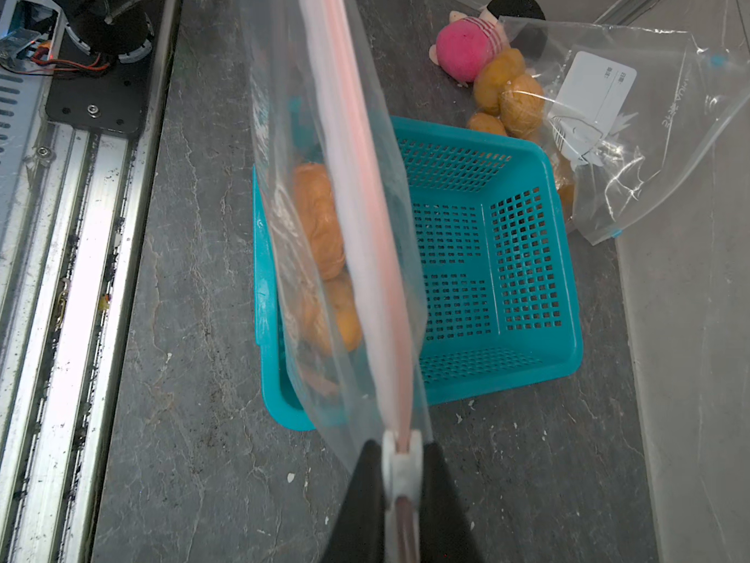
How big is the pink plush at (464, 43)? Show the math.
Real size ≈ 7.9 cm
Edge pixels: (446, 26), (486, 64)
Apparent size = √((486 − 446)² + (64 − 26)²) = 55 px
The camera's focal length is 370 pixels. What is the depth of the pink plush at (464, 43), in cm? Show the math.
Depth = focal length × real size / apparent size = 370 × 7.9 / 55 = 53.1 cm
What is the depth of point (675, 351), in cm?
58.8
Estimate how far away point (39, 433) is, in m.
0.290
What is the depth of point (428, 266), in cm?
47.1
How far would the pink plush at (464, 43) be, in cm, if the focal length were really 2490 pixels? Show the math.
Depth = focal length × real size / apparent size = 2490 × 7.9 / 55 = 357.7 cm
